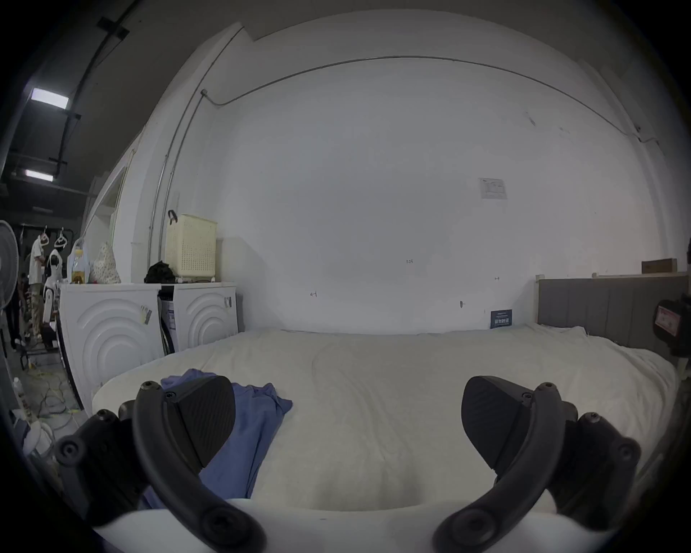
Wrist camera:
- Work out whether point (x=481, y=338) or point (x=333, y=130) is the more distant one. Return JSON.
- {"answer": "point (x=333, y=130)"}
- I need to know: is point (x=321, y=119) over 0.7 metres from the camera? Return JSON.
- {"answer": true}
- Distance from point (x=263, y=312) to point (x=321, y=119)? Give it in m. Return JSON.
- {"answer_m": 1.64}
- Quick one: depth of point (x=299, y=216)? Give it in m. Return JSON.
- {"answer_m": 1.39}
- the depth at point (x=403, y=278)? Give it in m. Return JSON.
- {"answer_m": 1.30}
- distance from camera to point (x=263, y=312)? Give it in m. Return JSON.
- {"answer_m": 1.40}
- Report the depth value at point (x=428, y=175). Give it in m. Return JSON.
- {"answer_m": 1.30}
